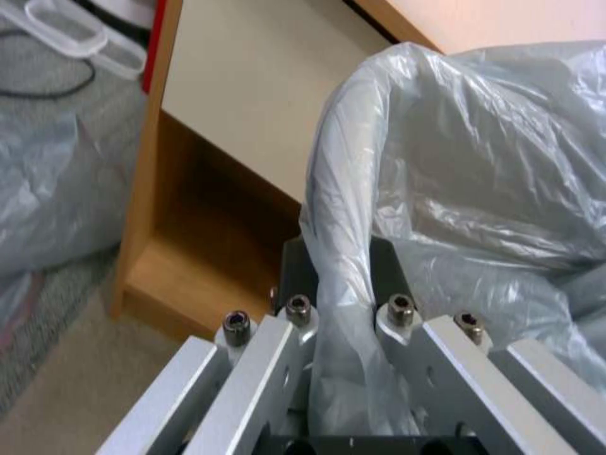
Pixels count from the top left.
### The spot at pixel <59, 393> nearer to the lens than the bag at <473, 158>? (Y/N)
N

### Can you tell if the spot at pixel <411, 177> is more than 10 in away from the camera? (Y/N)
N

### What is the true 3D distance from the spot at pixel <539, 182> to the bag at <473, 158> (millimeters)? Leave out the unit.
33

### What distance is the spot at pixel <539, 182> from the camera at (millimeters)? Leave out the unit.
138

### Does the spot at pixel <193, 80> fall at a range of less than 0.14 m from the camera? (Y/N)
N

